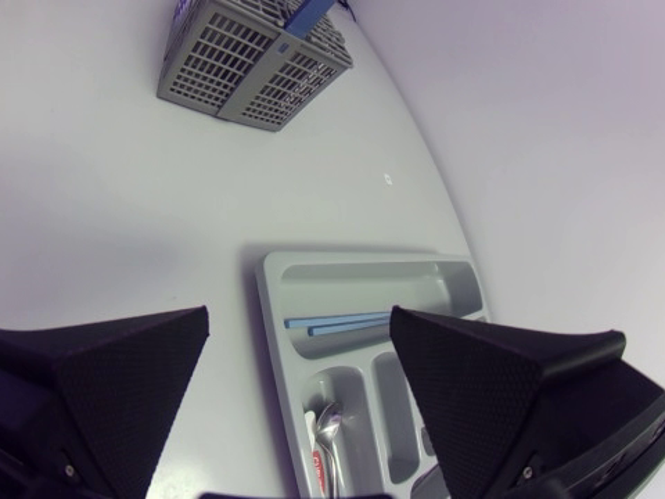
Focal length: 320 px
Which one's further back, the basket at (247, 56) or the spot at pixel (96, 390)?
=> basket at (247, 56)
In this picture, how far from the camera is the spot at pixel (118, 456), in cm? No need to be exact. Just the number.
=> 5
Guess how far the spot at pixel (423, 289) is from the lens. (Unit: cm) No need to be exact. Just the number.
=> 43
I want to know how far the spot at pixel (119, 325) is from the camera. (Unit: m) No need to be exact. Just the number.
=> 0.06
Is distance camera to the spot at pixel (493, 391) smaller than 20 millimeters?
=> No
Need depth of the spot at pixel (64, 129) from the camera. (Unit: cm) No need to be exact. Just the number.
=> 16
